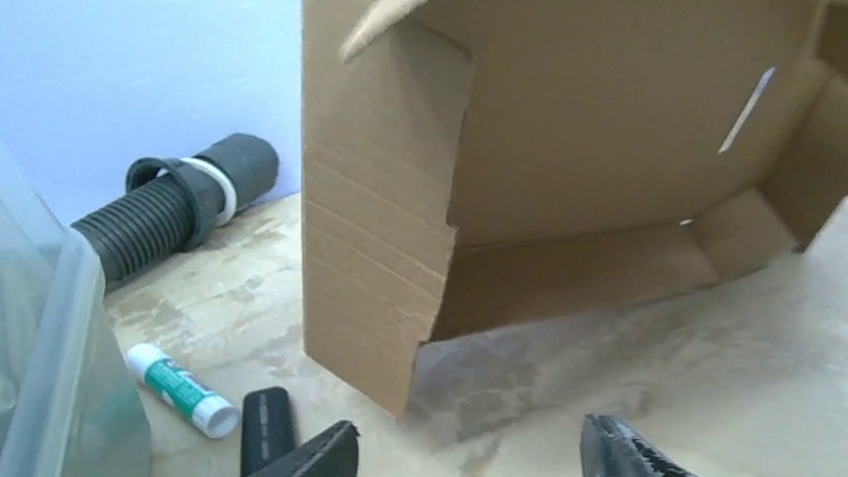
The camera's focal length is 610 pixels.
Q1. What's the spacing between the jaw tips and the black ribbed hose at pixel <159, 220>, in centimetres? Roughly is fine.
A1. 38

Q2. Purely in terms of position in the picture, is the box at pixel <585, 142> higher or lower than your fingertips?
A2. higher

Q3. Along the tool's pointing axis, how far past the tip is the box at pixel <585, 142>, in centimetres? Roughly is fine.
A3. 21

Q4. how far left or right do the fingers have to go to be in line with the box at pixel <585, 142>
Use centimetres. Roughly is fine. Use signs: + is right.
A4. +5

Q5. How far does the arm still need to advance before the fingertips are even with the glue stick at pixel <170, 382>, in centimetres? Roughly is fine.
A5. 12

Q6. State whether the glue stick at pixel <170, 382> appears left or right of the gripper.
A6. left

